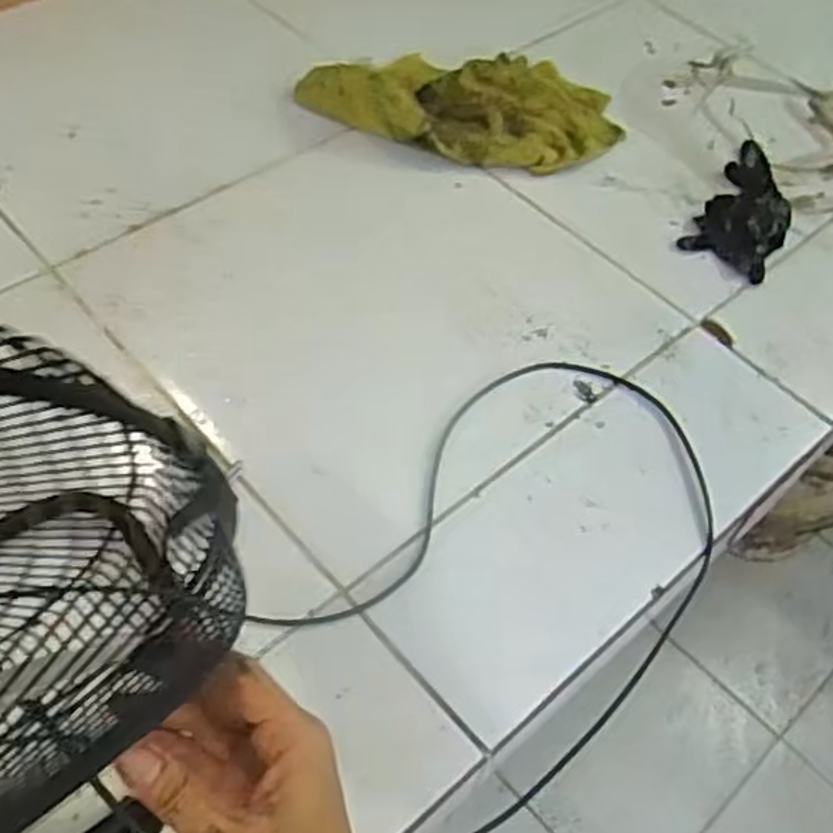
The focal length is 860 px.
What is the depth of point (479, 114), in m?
0.864
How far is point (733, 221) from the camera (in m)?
0.835
